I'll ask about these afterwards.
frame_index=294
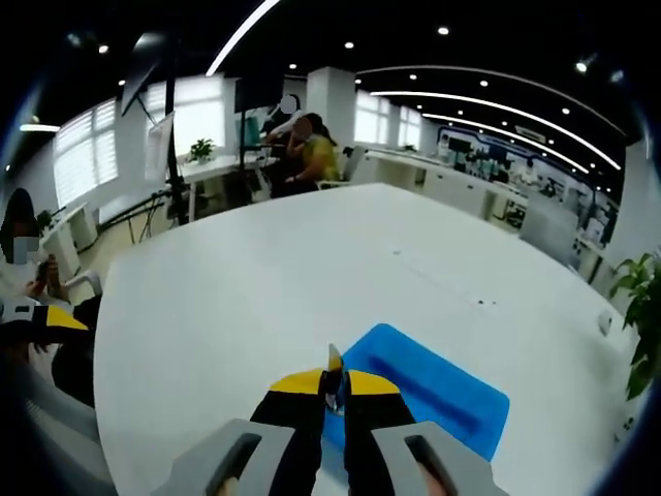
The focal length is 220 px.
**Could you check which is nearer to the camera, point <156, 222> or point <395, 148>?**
point <156, 222>

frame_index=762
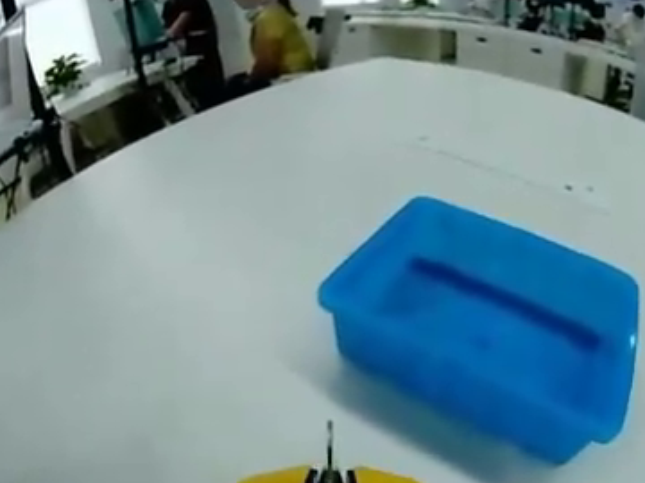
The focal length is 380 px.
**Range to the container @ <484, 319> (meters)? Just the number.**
0.23

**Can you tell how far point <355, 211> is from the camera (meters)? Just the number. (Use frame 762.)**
0.36

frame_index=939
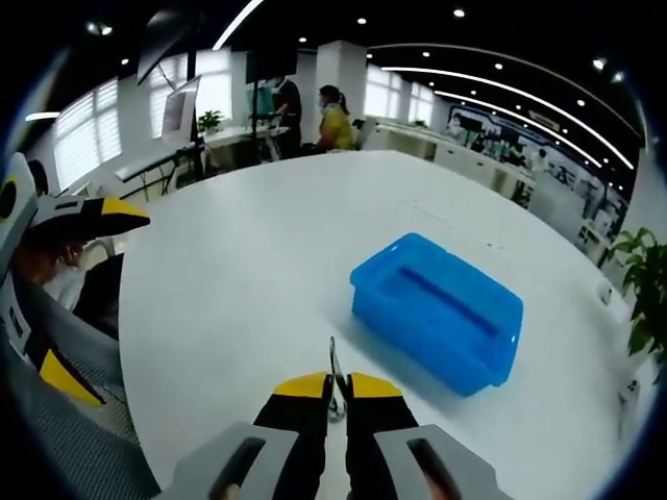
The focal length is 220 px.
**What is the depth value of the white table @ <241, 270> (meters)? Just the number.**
0.27

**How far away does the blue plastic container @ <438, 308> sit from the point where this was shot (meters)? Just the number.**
0.24

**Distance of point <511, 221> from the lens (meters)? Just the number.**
0.50

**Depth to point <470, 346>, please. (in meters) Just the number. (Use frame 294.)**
0.25

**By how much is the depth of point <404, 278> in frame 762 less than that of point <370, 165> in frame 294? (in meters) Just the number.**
2.50

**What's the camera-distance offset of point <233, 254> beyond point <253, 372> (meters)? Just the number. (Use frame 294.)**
0.20

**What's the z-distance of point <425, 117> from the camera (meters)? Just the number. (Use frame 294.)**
4.90

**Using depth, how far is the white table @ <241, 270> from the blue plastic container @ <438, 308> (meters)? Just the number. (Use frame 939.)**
0.25

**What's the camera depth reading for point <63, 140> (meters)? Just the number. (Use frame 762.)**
1.56

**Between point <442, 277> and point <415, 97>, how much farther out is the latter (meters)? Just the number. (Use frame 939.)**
3.98

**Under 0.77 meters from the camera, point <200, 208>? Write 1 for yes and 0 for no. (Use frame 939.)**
1

